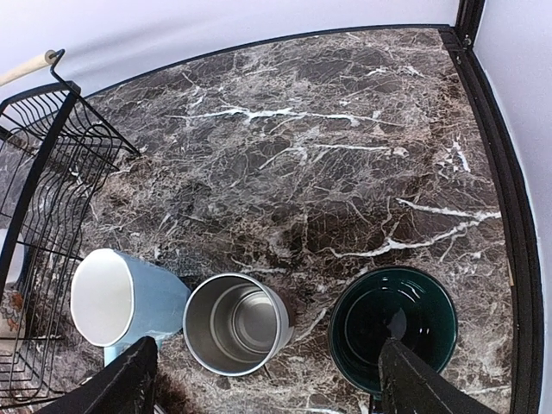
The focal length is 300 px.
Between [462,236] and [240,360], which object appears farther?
[462,236]

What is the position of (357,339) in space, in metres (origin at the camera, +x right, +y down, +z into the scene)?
(0.079, 0.116, 0.236)

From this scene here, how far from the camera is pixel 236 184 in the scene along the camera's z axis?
33.8 cm

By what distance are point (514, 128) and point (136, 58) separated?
60.4cm

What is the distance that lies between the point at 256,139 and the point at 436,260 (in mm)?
243

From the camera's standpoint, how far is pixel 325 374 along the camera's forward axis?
24.2 centimetres

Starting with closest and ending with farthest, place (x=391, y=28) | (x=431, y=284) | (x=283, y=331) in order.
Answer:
(x=431, y=284)
(x=283, y=331)
(x=391, y=28)

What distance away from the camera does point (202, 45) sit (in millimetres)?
445

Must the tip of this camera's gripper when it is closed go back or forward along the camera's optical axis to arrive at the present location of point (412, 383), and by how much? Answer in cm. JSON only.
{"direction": "back", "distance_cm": 2.6}

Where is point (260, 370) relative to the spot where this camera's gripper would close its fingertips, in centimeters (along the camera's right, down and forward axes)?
(-0.7, 10.7, 16.6)

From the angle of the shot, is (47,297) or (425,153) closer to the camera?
(425,153)

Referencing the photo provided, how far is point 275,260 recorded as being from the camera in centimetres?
29.5

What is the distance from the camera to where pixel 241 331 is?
278 millimetres

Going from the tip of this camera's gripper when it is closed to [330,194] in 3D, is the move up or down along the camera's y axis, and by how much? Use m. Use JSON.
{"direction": "up", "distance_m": 0.066}

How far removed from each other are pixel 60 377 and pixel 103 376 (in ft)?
1.388

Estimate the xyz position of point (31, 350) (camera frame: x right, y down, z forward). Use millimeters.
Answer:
(-404, 244, 351)

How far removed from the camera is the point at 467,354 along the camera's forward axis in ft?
0.683

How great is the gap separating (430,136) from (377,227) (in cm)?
12.4

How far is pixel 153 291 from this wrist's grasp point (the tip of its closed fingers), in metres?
0.165

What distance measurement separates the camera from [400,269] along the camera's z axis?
0.181 metres

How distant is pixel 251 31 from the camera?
42.2 centimetres

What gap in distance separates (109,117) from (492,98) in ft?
2.020

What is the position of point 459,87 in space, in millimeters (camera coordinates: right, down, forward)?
(242, -152, 299)

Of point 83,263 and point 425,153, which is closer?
point 83,263

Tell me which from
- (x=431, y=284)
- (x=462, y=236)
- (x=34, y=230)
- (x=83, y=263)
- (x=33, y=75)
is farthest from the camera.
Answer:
(x=33, y=75)

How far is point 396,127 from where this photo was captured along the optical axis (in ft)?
1.004

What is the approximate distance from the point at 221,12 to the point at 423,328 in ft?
1.597
